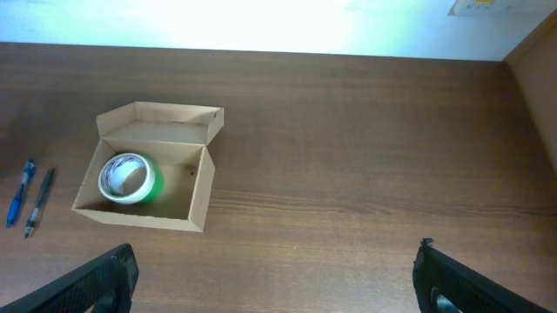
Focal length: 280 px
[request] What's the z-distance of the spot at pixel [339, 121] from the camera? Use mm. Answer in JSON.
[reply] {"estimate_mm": 646}
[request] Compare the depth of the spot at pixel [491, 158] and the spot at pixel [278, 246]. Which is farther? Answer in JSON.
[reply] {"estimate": "spot at pixel [491, 158]"}
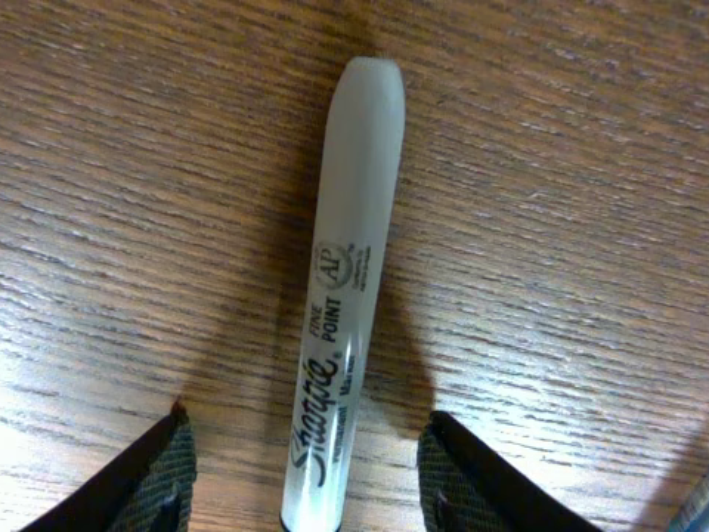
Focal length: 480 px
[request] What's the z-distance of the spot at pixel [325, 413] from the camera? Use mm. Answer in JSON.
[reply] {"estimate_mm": 80}
